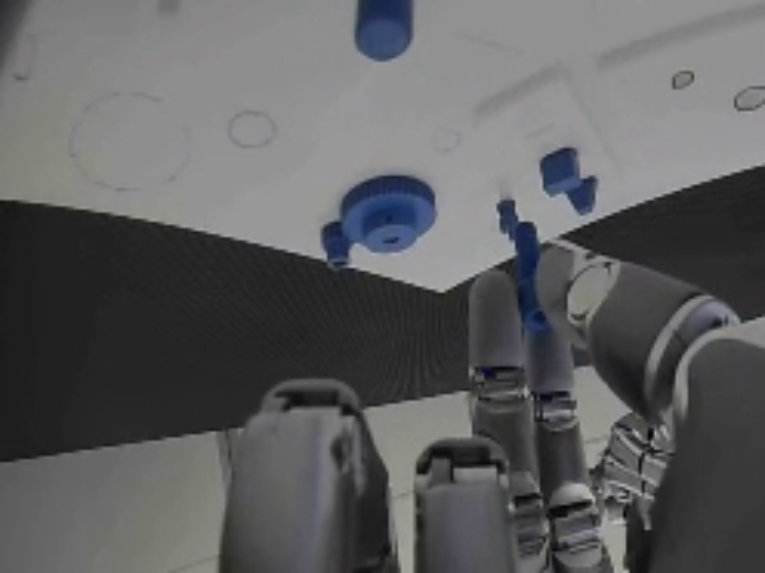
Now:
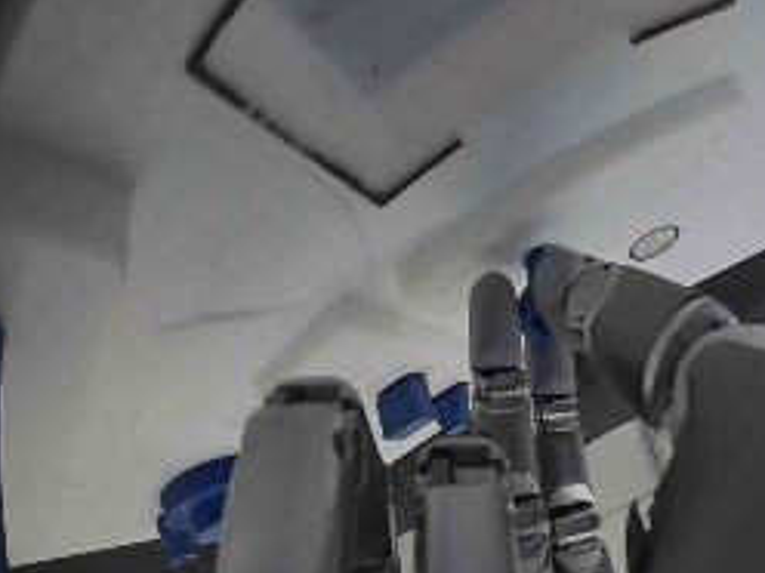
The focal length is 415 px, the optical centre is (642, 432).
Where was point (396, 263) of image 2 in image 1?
[601, 46]
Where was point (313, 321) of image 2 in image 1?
[535, 67]
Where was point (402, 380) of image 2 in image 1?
[562, 147]
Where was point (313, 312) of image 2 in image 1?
[540, 60]
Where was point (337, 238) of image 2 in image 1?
[580, 14]
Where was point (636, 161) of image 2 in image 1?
[752, 29]
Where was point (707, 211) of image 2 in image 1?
out of view
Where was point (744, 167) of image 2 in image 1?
out of view
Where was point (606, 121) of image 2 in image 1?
out of view
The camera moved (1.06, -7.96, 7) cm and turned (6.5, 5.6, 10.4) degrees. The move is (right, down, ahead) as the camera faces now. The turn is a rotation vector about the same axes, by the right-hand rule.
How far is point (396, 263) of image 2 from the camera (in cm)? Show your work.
In image 1: (601, 46)
Lens distortion: too large to triangulate
Depth by eye ≈ 10.2 cm
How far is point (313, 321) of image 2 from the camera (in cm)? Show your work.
In image 1: (535, 67)
Lens distortion: too large to triangulate
Depth by eye ≈ 10.0 cm
